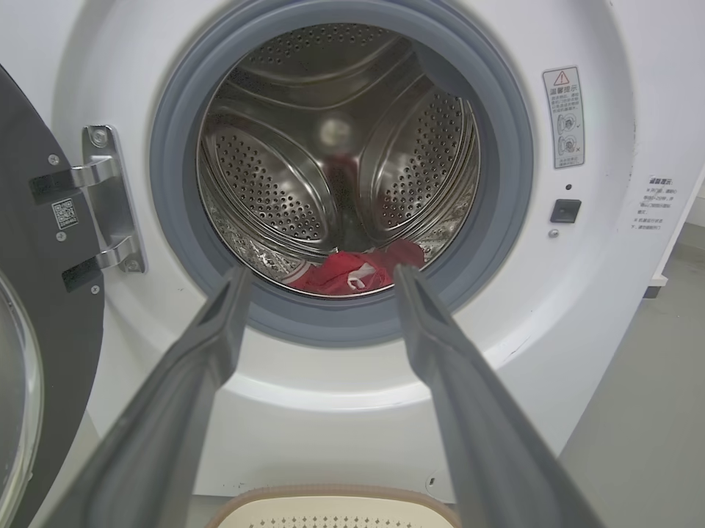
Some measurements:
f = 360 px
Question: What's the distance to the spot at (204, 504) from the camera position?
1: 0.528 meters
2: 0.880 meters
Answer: 1

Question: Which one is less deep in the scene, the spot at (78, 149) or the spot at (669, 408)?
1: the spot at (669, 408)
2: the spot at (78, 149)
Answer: 2

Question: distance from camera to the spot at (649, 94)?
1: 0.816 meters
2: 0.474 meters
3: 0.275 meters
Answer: 3

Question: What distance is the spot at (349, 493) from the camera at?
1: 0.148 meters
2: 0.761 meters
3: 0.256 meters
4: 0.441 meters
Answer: 4

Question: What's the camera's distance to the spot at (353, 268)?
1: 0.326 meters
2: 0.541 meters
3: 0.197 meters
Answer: 2

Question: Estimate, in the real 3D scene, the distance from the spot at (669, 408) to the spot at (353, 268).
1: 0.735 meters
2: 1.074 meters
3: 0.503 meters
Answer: 1

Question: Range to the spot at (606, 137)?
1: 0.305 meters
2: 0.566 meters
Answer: 1

